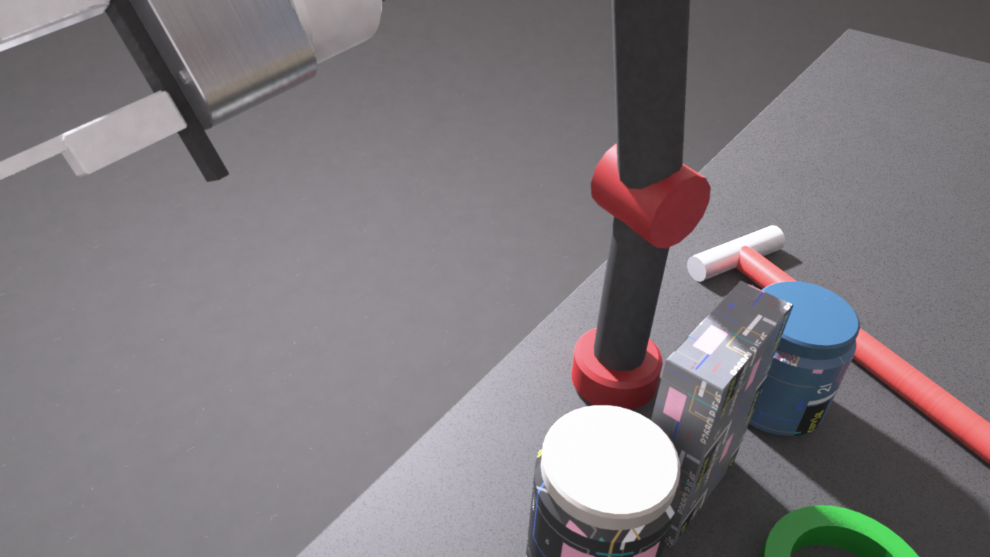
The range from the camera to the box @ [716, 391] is 423 millimetres.
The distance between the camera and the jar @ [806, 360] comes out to 549 millimetres.
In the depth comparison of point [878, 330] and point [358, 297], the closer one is point [878, 330].
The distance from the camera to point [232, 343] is 1751 millimetres.
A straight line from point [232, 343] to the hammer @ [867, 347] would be 1449 millimetres long.
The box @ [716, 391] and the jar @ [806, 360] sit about 162 millimetres from each other.
